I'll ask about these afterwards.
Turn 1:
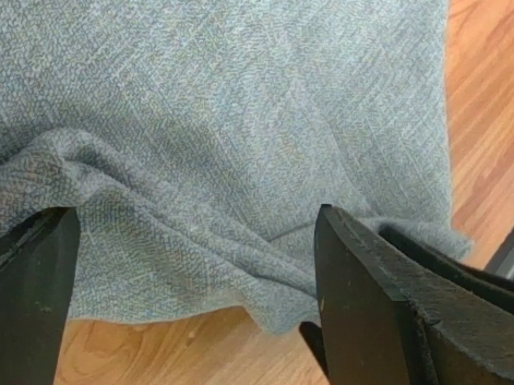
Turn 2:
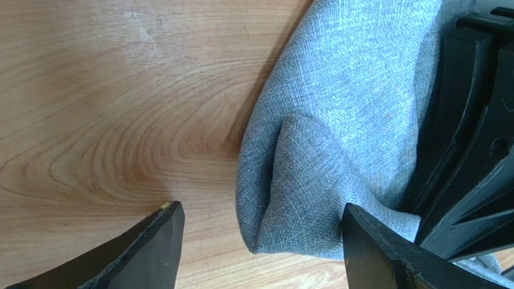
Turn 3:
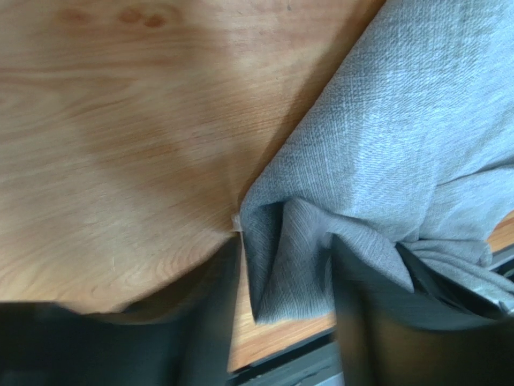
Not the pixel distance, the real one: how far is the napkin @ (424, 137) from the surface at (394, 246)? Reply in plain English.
Roughly 3 inches.
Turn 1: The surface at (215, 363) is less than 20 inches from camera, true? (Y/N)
Y
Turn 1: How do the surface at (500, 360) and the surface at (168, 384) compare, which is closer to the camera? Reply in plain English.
the surface at (500, 360)
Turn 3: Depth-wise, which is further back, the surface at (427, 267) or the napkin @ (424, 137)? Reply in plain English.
The surface at (427, 267) is more distant.
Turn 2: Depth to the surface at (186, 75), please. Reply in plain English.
Looks like 5 inches.
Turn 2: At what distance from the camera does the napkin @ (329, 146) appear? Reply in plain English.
Estimated at 6 inches.
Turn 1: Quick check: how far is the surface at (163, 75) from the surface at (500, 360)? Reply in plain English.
Around 5 inches, point to point.
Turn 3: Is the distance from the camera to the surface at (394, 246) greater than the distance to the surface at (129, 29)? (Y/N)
Y
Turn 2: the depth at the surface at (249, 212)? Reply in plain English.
Roughly 6 inches.
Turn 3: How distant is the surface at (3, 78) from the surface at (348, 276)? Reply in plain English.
approx 4 inches
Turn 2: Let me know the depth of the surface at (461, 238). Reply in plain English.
Depth: 8 inches.
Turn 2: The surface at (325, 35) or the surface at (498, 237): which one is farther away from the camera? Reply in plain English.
The surface at (498, 237), it's more distant.
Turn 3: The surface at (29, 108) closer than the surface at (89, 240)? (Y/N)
Y
